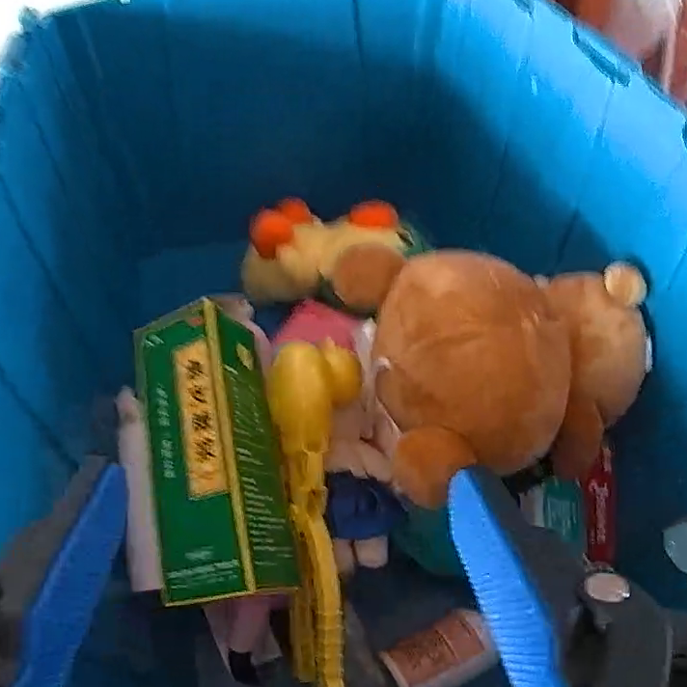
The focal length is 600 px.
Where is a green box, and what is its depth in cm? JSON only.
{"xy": [217, 491], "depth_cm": 26.9}
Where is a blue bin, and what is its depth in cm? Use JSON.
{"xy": [131, 134], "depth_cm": 50.3}
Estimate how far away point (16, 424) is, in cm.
24.4
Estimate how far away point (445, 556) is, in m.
0.34
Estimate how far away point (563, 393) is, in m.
0.27
